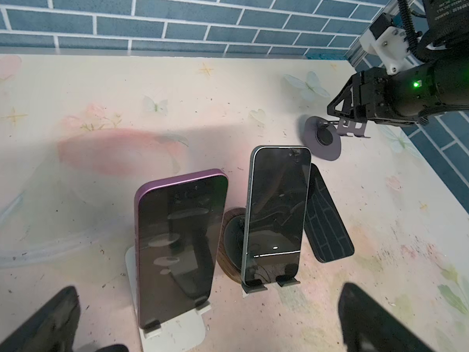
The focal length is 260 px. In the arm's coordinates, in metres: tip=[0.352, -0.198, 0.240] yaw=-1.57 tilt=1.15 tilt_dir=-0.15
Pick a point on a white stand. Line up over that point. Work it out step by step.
White stand: pixel (175, 330)
Where the gripper would land: (143, 326)
Gap right in the image ≈ 0.039 m
Gap up in the image ≈ 0.001 m
Image right, in the arm's axes = (cos(yaw), sin(yaw)) = (cos(-1.57), sin(-1.57)) = (0.001, -1.000)
Image up, in the arm's axes = (-sin(yaw), cos(yaw)) = (1.000, 0.001)
Move = gap right · image right + gap up · image up = 0.039 · (0.001, -1.000) + 0.001 · (1.000, 0.001) = (0.001, -0.039) m
Goal = tip + move = (0.352, -0.198) + (0.001, -0.039) = (0.353, -0.237) m
Length of the move = √(0.001² + (-0.039)²) = 0.039 m
Lined up before the move (within 0.02 m)? 0.039 ≥ 0.02, so no
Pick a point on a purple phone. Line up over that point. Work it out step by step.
Purple phone: pixel (180, 240)
Where the gripper would land: (143, 326)
Gap right in the image ≈ 0.011 m
Gap up in the image ≈ 0.047 m
Image right, in the arm's axes = (cos(yaw), sin(yaw)) = (cos(-1.57), sin(-1.57)) = (0.001, -1.000)
Image up, in the arm's axes = (-sin(yaw), cos(yaw)) = (1.000, 0.001)
Move = gap right · image right + gap up · image up = 0.011 · (0.001, -1.000) + 0.047 · (1.000, 0.001) = (0.047, -0.011) m
Goal = tip + move = (0.352, -0.198) + (0.047, -0.011) = (0.399, -0.209) m
Length of the move = √(0.047² + (-0.011)²) = 0.048 m
Lined up before the move (within 0.02 m)? 0.048 ≥ 0.02, so no
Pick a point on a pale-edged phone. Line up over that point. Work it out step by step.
Pale-edged phone: pixel (278, 212)
Where the gripper would land: (143, 326)
Gap right in the image ≈ 0.122 m
Gap up in the image ≈ 0.094 m
Image right, in the arm's axes = (cos(yaw), sin(yaw)) = (cos(-1.57), sin(-1.57)) = (0.001, -1.000)
Image up, in the arm's axes = (-sin(yaw), cos(yaw)) = (1.000, 0.001)
Move = gap right · image right + gap up · image up = 0.122 · (0.001, -1.000) + 0.094 · (1.000, 0.001) = (0.094, -0.122) m
Goal = tip + move = (0.352, -0.198) + (0.094, -0.122) = (0.446, -0.320) m
Length of the move = √(0.094² + (-0.122)²) = 0.154 m
Lined up before the move (within 0.02 m)? 0.154 ≥ 0.02, so no
